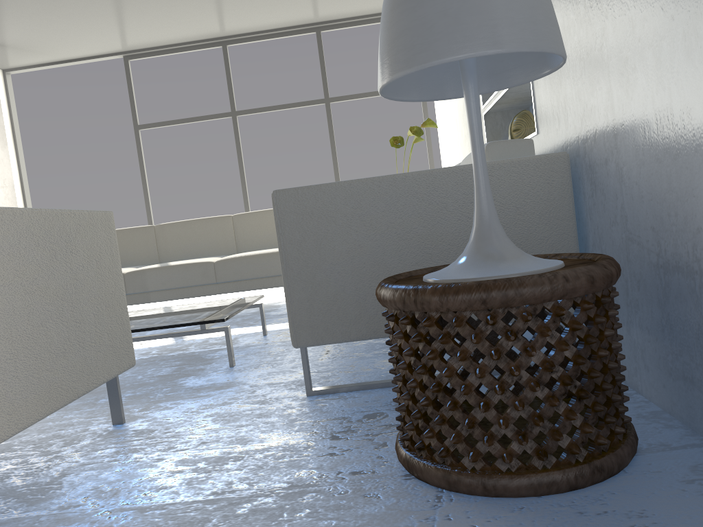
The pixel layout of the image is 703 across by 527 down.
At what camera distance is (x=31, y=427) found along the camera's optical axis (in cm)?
179

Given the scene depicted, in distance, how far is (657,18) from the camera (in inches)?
43.1

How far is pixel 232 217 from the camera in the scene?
4.30 meters

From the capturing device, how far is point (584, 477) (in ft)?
3.19

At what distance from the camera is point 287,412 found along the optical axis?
161 centimetres

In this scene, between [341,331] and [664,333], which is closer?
[664,333]

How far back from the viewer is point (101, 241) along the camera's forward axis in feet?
5.21

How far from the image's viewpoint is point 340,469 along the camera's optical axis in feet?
3.89

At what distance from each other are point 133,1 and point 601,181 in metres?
4.63

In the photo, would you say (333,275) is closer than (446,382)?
No

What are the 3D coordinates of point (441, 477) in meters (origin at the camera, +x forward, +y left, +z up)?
(1.03, -0.15, -0.36)

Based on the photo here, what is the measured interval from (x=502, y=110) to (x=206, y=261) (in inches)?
76.8

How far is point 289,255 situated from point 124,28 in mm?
4784

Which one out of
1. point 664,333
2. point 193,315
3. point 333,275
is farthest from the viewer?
point 193,315

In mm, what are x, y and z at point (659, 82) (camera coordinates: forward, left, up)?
(1118, -565, 332)

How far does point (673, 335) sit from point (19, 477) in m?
1.43

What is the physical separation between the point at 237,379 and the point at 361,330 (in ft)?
2.01

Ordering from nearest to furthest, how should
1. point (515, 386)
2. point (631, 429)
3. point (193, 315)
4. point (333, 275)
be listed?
point (631, 429), point (515, 386), point (333, 275), point (193, 315)

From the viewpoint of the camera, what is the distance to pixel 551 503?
95cm

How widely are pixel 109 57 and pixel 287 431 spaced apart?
230 inches

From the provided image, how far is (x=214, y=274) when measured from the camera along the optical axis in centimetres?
372

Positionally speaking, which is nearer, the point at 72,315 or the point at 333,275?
the point at 72,315

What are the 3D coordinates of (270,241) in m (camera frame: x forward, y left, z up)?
(4.29, 0.57, 0.15)
